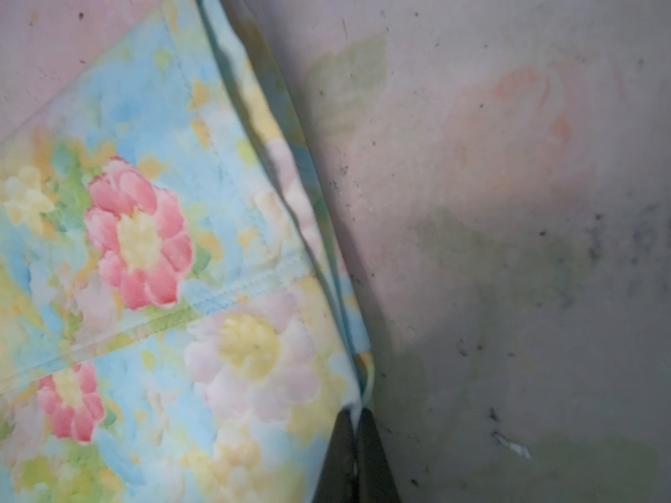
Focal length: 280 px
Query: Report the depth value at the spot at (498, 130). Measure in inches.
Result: 3.4 in
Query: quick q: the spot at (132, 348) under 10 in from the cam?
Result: yes
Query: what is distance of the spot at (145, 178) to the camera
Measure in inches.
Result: 4.4 in
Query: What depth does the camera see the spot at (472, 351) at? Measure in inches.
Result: 3.4 in
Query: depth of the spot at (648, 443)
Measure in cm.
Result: 7.2 cm
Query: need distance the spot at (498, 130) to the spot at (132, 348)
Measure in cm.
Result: 15.7 cm
